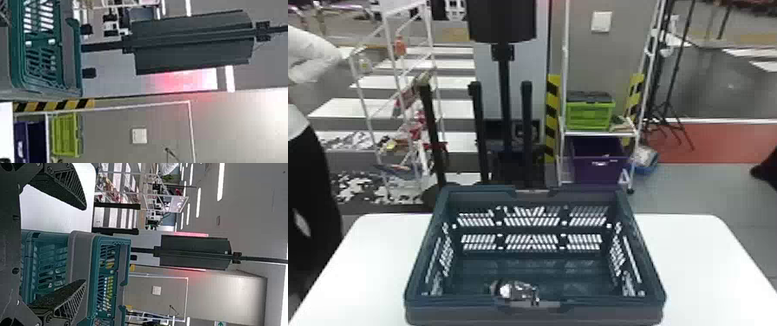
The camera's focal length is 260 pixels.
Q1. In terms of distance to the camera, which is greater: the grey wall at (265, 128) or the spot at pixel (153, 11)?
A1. spot at pixel (153, 11)

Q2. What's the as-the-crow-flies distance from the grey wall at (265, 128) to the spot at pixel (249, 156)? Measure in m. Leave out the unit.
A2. 0.27

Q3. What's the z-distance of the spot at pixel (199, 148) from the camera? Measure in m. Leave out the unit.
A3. 2.21

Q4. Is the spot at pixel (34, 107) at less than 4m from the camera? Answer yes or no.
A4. yes

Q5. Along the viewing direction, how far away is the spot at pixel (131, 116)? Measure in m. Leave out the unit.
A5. 2.23

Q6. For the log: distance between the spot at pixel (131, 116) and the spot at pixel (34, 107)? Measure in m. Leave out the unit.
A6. 0.87

